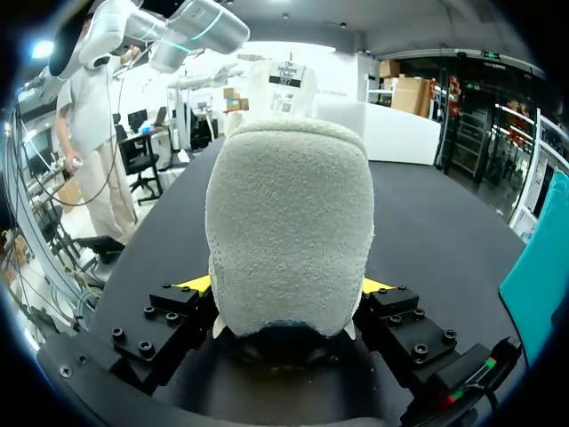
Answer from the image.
the point at (315, 52) compared to the point at (137, 301), nearer ... The point at (137, 301).
the point at (204, 82) range from camera ... 1395mm.
farther item, the point at (412, 97) vs the point at (178, 269) ... The point at (412, 97).
the point at (428, 248) depth value ... 164mm.
the point at (412, 97) / the point at (428, 248) distance ... 3465mm.
camera range to the point at (429, 293) ... 116mm.
